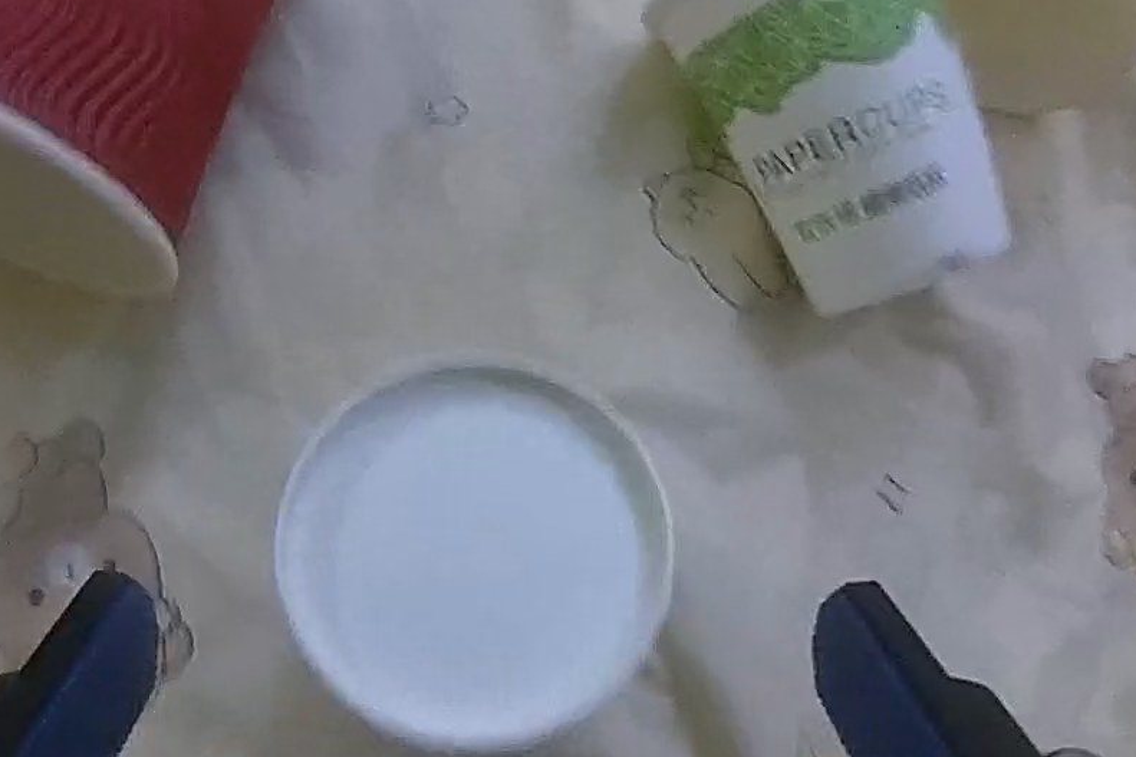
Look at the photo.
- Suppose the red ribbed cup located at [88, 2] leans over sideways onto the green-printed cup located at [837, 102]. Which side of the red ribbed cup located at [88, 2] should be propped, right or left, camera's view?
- Right.
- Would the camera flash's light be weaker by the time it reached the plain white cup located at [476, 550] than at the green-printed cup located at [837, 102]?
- No.
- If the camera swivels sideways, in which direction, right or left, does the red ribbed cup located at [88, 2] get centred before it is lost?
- Left.
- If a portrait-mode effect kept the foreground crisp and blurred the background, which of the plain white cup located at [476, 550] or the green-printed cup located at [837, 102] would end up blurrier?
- The green-printed cup.
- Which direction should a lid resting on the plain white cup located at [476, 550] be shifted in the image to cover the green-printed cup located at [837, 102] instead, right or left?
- Right.
